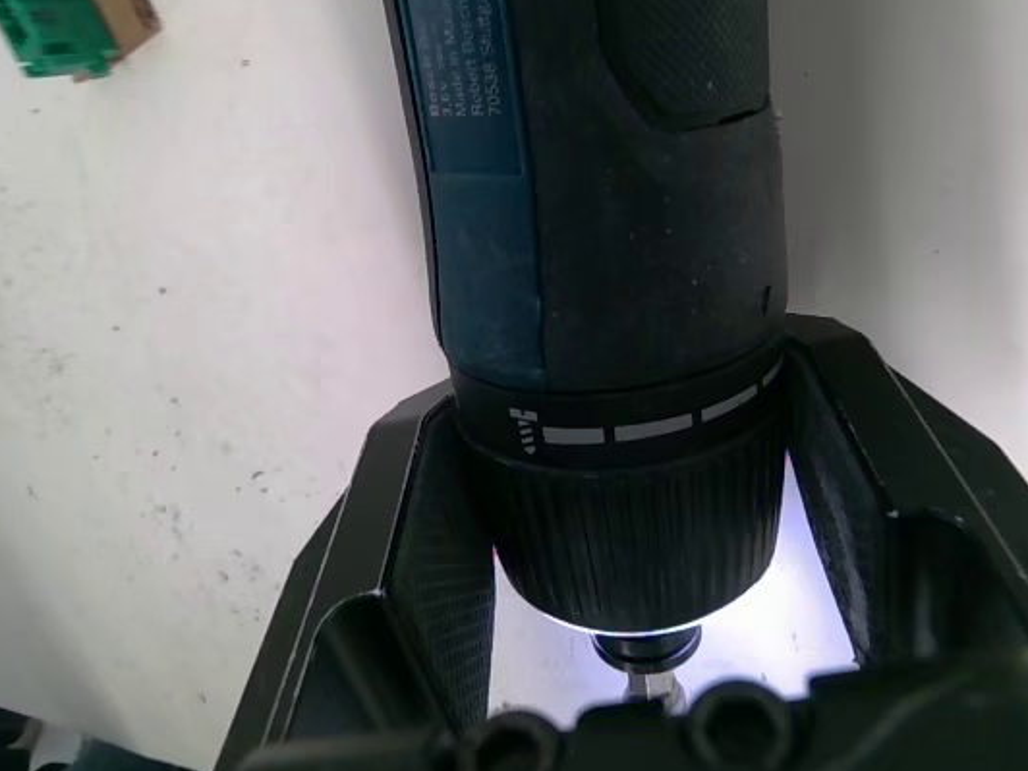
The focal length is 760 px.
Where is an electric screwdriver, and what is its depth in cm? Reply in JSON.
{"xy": [578, 6], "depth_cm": 6.2}
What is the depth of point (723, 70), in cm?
6.7
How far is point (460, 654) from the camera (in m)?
0.07
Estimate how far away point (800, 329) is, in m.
0.09
